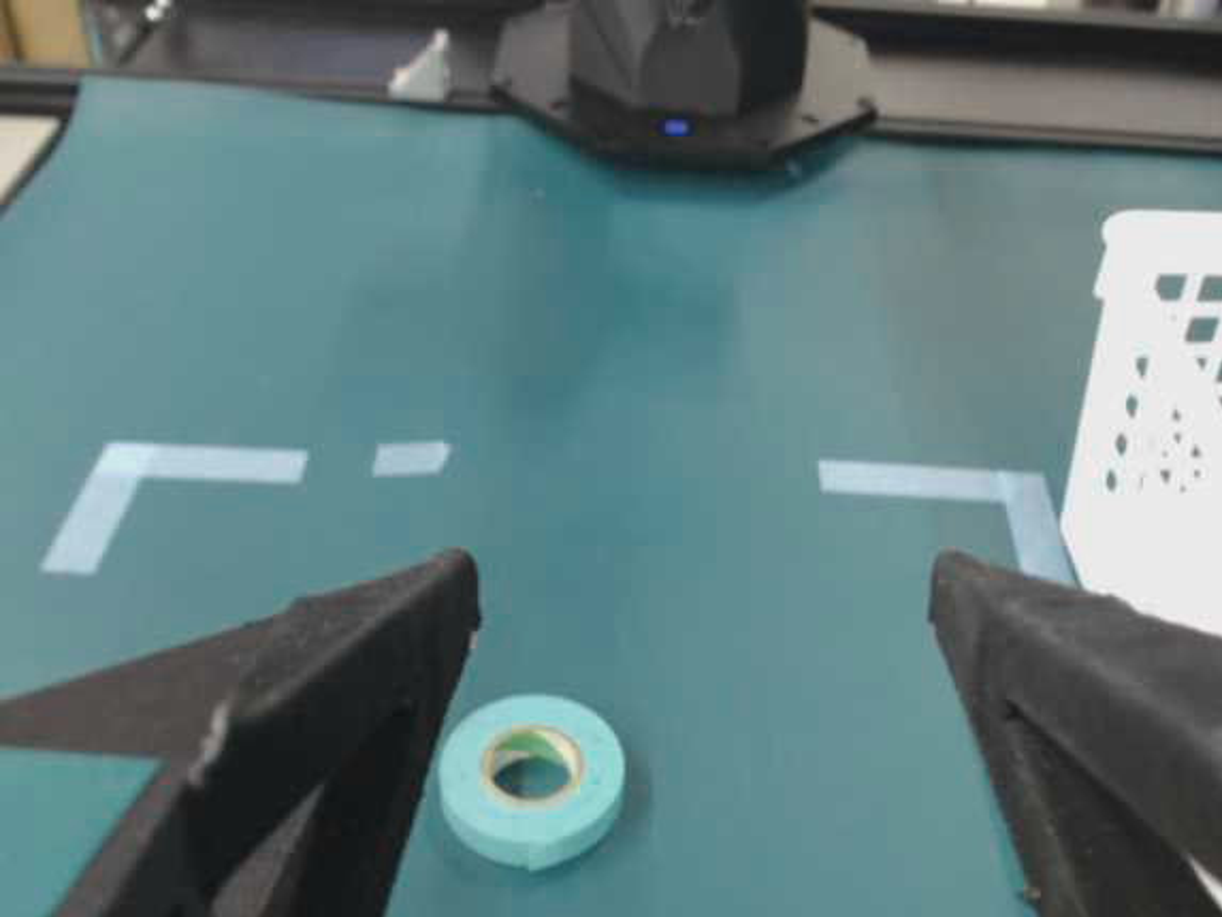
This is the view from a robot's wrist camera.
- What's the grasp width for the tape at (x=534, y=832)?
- 5.2 cm, roughly.
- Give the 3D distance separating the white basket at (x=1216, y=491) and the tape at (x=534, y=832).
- It comes to 20.5 cm.
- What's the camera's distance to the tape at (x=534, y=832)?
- Its depth is about 38.3 cm.
